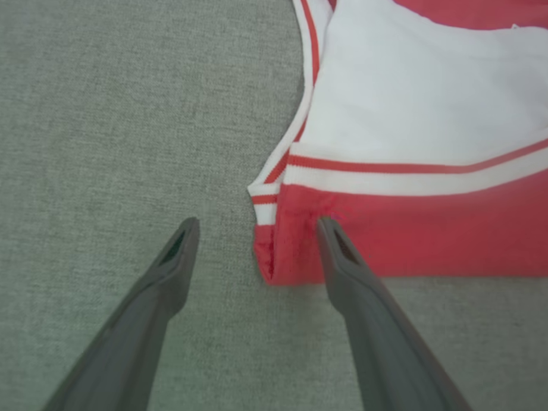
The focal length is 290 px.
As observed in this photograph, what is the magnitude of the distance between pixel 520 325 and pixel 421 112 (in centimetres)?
11.0

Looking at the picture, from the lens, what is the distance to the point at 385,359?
0.06 meters

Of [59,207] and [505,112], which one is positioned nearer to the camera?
[59,207]

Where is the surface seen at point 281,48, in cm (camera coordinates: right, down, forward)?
(0.4, -8.3, 15.7)

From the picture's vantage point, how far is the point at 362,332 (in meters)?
0.07

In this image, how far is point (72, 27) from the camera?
140mm

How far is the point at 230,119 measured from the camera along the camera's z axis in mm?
135

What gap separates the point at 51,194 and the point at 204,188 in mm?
63

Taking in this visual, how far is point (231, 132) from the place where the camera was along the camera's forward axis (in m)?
0.13

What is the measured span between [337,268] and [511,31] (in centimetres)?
19.7

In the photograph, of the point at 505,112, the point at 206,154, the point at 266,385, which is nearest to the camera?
the point at 266,385

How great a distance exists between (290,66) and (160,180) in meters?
0.09

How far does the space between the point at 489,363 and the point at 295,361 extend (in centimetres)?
8.6

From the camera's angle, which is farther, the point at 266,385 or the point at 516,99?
the point at 516,99

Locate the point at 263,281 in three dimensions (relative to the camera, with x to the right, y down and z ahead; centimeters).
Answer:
(-0.4, 3.1, 11.7)

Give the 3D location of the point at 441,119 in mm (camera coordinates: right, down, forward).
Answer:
(85, -44, 153)

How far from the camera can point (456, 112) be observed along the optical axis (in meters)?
0.16

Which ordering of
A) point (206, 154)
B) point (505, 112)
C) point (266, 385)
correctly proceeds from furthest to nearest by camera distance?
point (505, 112) → point (206, 154) → point (266, 385)

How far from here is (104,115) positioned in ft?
0.41

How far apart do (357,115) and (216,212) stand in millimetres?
83

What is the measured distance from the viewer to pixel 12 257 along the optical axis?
0.337ft

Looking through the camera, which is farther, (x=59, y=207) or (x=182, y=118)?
(x=182, y=118)

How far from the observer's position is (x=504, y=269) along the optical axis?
13.8 centimetres
